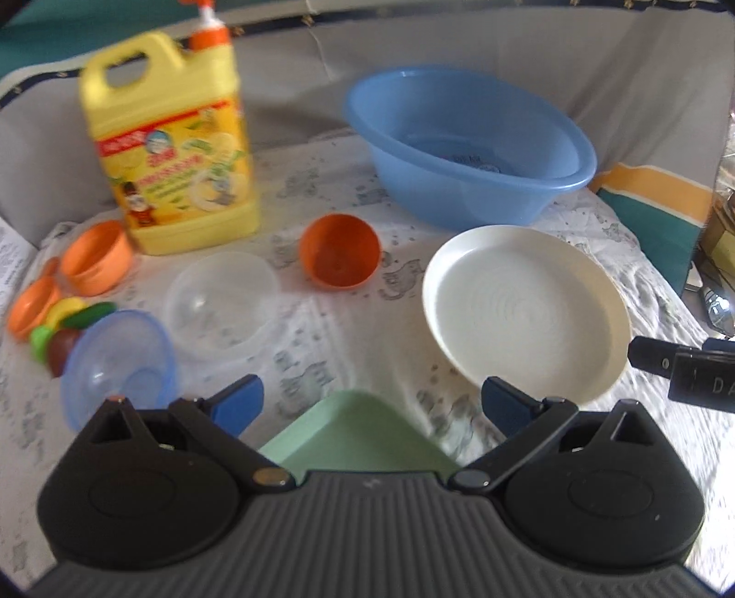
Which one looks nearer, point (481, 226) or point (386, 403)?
point (386, 403)

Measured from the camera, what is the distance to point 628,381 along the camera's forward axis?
217 millimetres

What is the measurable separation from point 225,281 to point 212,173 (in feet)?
0.329

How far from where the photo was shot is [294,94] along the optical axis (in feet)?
1.227

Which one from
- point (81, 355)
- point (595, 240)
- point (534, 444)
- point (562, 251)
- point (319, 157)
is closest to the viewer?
point (534, 444)

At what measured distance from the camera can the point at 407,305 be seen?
275mm

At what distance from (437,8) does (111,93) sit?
37.1 centimetres

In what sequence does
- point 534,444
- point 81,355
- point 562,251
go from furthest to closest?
point 562,251, point 81,355, point 534,444

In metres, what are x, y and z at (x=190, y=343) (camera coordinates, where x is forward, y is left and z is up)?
(0.241, 0.142, -0.038)

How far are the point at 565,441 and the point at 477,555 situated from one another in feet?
0.181

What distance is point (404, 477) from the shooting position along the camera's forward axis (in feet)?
0.199

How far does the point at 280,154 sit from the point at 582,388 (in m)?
0.403

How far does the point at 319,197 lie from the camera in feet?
1.205

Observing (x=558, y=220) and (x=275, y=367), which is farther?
(x=558, y=220)

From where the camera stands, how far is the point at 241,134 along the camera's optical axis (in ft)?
0.873

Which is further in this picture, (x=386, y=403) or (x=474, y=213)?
(x=474, y=213)

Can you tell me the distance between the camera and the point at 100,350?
0.205 m

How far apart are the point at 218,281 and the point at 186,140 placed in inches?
5.00

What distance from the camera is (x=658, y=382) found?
0.212 metres

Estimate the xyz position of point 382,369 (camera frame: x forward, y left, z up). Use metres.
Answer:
(0.239, -0.008, -0.052)

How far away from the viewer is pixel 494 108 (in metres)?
0.386

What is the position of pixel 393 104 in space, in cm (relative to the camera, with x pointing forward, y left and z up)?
(38.0, -2.9, 23.8)

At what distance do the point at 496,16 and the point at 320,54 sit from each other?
0.780ft
